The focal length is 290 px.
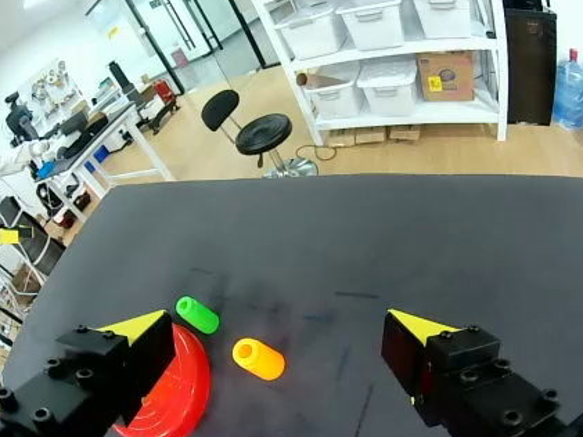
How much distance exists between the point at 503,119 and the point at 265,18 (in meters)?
1.30

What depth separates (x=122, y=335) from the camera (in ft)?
0.25

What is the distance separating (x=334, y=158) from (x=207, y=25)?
287.3cm

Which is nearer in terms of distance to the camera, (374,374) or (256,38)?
(374,374)

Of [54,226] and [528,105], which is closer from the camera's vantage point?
[528,105]

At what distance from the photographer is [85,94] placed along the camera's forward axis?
3304mm

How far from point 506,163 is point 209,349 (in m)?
1.48

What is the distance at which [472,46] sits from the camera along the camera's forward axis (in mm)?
947

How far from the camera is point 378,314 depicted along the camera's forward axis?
0.880 feet

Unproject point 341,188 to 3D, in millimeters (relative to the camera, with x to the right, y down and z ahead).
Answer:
(69, -41, 400)

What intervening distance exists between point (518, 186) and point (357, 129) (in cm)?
144.8

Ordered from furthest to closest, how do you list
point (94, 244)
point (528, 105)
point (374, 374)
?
point (528, 105) → point (94, 244) → point (374, 374)

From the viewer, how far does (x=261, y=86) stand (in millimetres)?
2926

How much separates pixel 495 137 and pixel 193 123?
111.38 inches

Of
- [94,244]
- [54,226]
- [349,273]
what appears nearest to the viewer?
[349,273]

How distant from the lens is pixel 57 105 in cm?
279.4

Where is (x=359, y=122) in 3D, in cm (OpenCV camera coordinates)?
(37.0, -52.2, 150.5)

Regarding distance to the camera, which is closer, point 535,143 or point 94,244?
point 94,244

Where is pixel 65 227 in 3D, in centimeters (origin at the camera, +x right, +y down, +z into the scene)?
(-255.6, 11.5, 260.3)

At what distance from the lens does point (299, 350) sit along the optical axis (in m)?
0.27

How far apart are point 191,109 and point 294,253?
3515 mm

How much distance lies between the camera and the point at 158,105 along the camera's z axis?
3.46 metres

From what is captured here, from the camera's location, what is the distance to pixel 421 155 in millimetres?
1410
